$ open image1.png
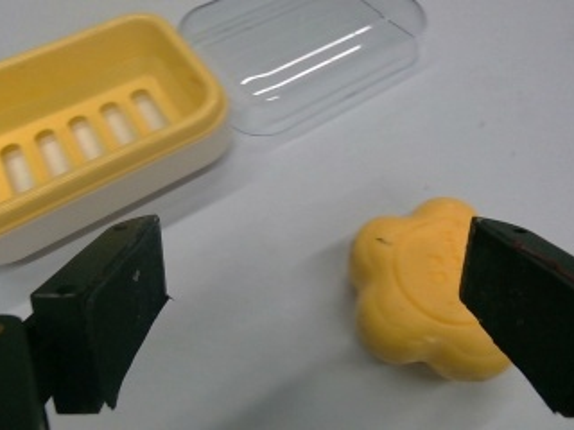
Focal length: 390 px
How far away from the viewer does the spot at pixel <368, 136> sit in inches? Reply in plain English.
Maybe 13.9 inches.
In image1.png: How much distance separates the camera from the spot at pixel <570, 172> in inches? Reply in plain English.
It's roughly 13.1 inches from the lens.
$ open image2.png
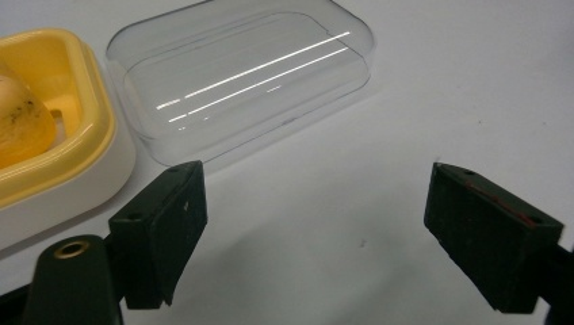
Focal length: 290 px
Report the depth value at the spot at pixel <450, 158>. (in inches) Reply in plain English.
Its depth is about 9.1 inches.
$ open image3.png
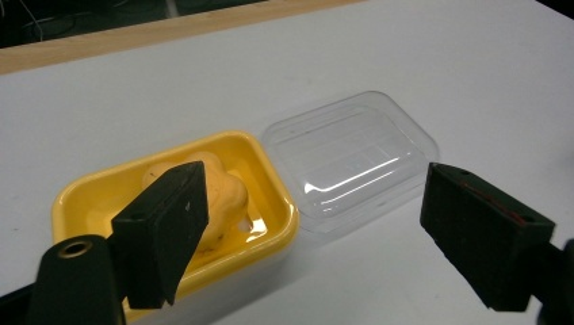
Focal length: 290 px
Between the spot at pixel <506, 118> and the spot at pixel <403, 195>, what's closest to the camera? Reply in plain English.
The spot at pixel <403, 195> is nearer the lens.
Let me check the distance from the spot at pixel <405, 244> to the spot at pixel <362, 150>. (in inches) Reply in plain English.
approx 4.9 inches
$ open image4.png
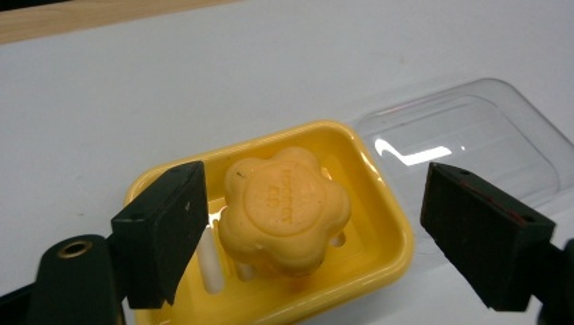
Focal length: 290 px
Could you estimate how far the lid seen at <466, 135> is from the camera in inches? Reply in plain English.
Close to 13.0 inches.
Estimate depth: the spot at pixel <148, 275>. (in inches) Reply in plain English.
The spot at pixel <148, 275> sits about 2.6 inches away.
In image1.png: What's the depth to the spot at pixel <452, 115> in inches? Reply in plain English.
Its depth is about 14.5 inches.
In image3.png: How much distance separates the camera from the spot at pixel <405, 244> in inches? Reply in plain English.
I'd say 12.1 inches.
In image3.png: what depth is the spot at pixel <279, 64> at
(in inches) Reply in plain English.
It's 18.0 inches away.
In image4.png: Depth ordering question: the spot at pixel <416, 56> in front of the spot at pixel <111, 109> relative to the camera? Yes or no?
no
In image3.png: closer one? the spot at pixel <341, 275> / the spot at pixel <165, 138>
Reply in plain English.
Pretty sure it's the spot at pixel <341, 275>.
